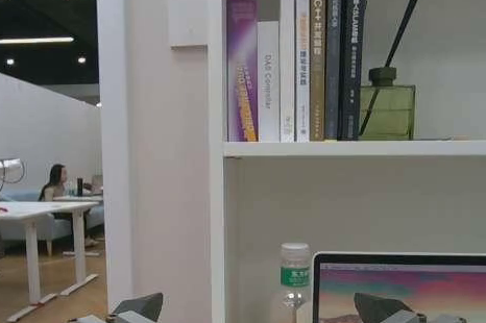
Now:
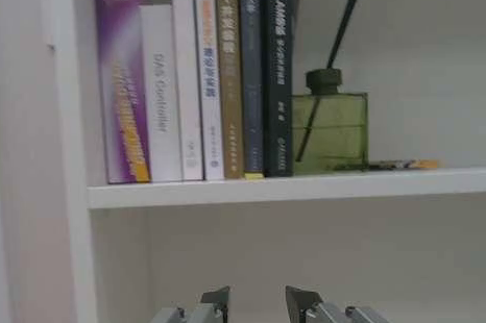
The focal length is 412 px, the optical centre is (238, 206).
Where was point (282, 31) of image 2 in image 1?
[355, 40]
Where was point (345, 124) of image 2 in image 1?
[397, 108]
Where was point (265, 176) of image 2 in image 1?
[338, 140]
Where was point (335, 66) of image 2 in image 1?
[391, 65]
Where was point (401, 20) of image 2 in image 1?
[446, 29]
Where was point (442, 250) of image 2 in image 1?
[472, 216]
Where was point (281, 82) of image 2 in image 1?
[353, 76]
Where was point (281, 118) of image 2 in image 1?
[351, 101]
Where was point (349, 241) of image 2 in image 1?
[395, 204]
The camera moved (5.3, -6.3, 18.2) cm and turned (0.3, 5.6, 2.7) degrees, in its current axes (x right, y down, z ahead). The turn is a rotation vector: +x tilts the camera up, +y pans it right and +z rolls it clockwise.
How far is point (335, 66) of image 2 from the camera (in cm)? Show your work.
In image 1: (391, 65)
Lens distortion: small
Corrected for the turn = (391, 65) rotated by (-0.3, -5.6, -2.7) degrees = (340, 66)
Shift in x = 340 - 335 = 5 px, too small to triangulate
Estimated depth ~ 58.2 cm
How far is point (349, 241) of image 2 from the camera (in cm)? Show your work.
In image 1: (395, 204)
Lens distortion: small
Corrected for the turn = (395, 204) rotated by (-0.3, -5.6, -2.7) degrees = (350, 200)
Shift in y = 200 - 241 = -41 px
Pixels from centre = 200 - 206 = -6 px
Depth = (focal length * move down - pixels from centre * move ahead) / shift = (412 * (-6.3) - (-6) * 18.2) / (-41) = (-2595.6 - (-109.2)) / (-41) = -2486.4 / (-41) = 60.6 cm
